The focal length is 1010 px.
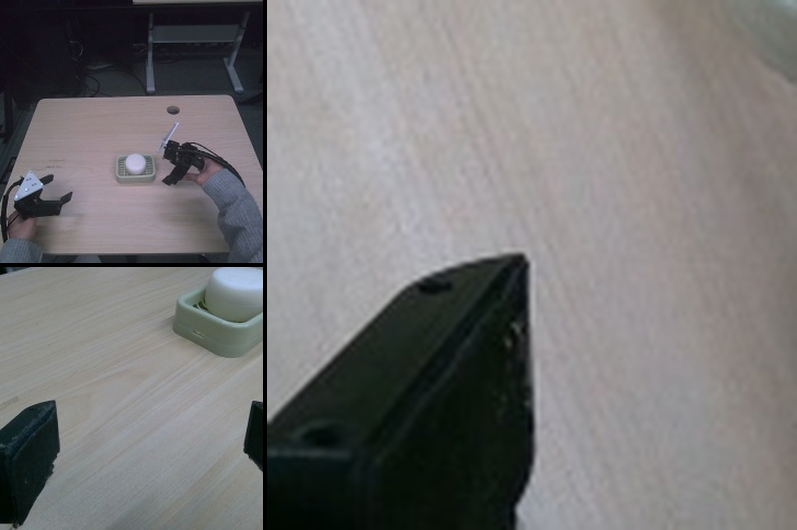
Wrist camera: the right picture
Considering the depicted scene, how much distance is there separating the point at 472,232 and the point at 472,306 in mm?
83

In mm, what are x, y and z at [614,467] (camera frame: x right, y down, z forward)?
(14, 33, 163)

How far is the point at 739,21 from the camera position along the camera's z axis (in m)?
0.155

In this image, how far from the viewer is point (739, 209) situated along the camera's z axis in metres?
0.158

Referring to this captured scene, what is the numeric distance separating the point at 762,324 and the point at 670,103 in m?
0.039

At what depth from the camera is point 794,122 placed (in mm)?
156

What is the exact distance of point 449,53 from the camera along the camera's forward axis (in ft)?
0.562

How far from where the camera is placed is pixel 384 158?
0.174 metres

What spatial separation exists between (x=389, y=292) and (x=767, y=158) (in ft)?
0.214

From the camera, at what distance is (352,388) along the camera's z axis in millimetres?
77

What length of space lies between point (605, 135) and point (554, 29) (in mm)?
19

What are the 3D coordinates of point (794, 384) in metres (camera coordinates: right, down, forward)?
(0.042, 0.019, 0.156)

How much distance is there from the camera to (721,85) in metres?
0.159

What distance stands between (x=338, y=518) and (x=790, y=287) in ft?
0.335

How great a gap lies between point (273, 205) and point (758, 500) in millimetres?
93

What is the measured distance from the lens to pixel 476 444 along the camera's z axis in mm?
85

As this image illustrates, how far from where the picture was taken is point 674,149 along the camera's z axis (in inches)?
6.35

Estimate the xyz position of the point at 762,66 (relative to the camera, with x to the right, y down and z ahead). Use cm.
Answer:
(3.7, -3.2, 15.8)
